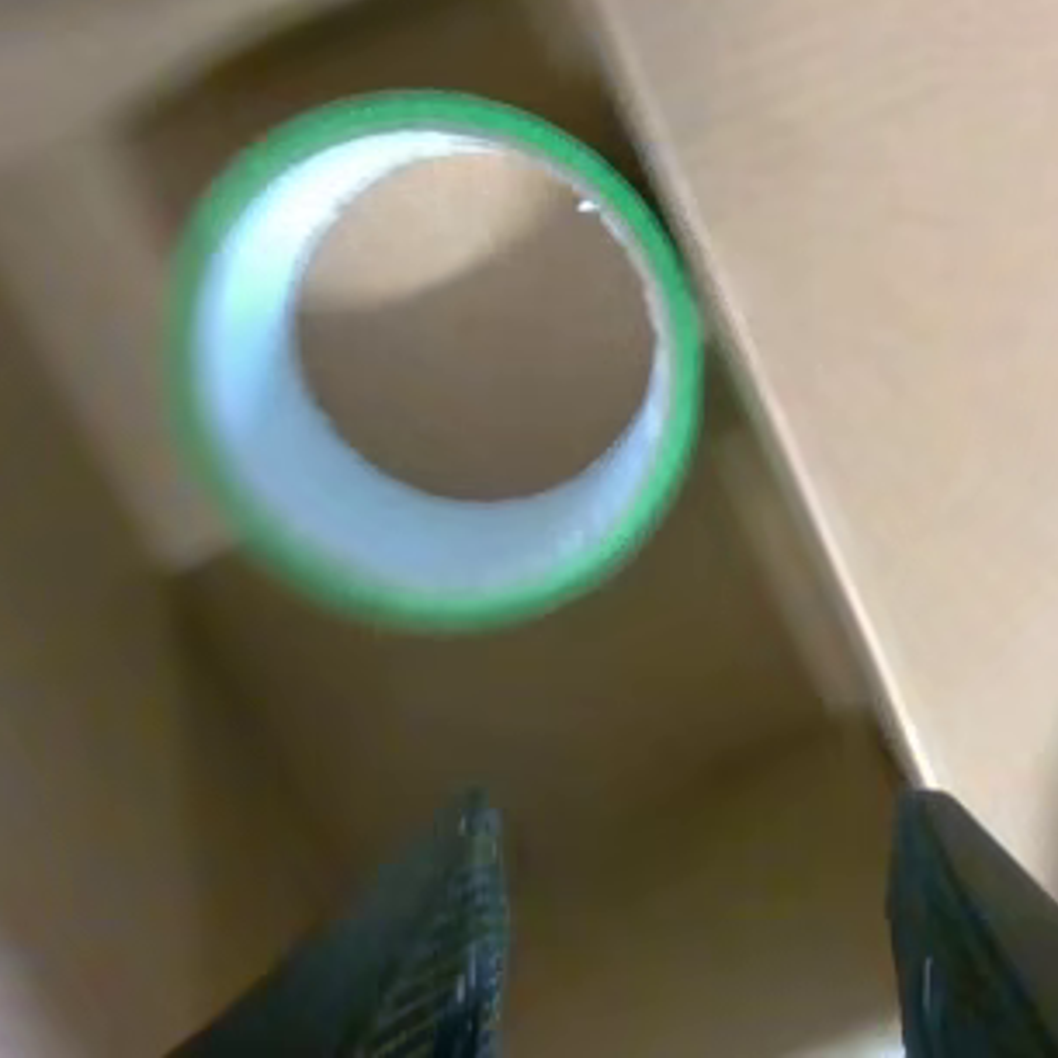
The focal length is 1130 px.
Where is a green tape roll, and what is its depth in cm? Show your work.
Location: (428, 560)
Endpoints: (437, 95), (437, 626)
Size in pixels = 626 - 95 = 531 px
Real size: about 9.6 cm
Depth = focal length * real size / size in pixels = 1130 * 9.6 / 531 = 20.4 cm
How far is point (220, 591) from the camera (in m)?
0.25
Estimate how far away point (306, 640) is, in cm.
25.3
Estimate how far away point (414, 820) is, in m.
0.27
